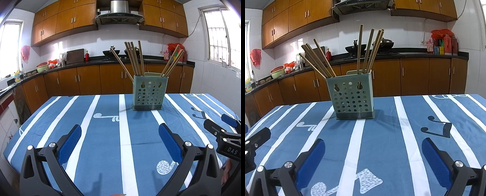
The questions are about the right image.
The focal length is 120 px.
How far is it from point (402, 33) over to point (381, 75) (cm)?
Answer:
96.2 centimetres
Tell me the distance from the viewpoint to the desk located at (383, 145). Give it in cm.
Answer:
25.0 centimetres
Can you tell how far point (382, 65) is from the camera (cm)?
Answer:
141.8 centimetres
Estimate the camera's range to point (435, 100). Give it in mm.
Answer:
429 millimetres
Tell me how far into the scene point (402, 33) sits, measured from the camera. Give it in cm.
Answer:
172.5 centimetres
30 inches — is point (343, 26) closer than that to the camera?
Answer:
no
